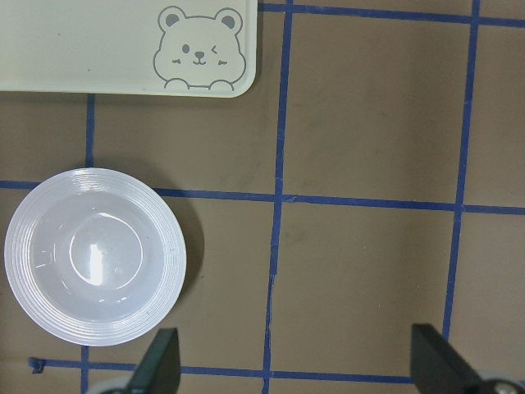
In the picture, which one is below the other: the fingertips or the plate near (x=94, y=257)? the fingertips
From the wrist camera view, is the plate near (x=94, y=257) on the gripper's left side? yes
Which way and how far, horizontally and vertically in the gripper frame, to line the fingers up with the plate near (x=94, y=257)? 23 cm left; 5 cm down
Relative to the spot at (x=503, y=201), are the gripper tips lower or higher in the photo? lower
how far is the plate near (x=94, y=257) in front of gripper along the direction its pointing approximately 33 cm
